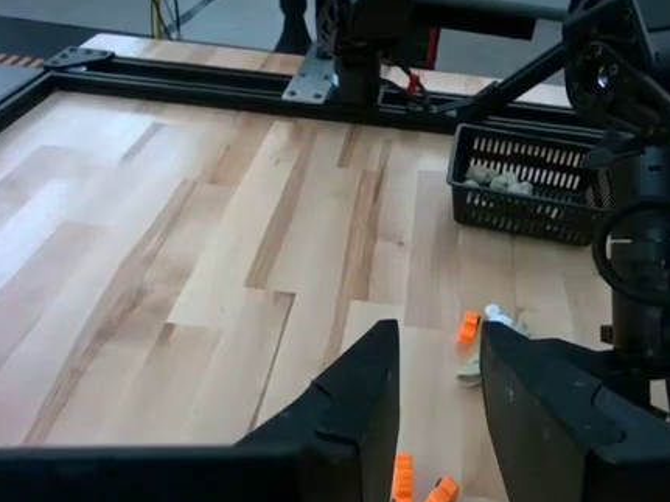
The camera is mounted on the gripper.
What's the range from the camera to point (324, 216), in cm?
48cm
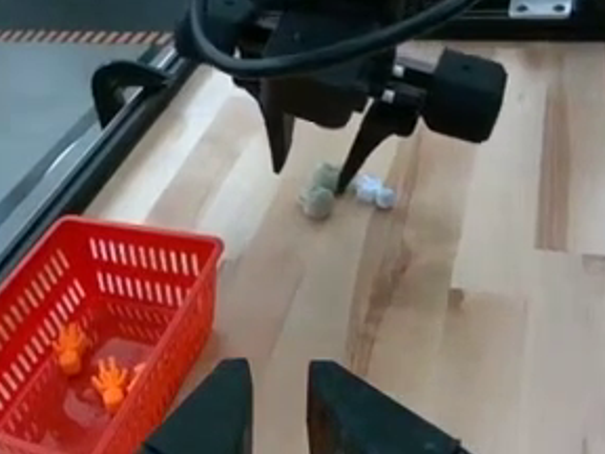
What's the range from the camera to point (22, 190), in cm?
205cm
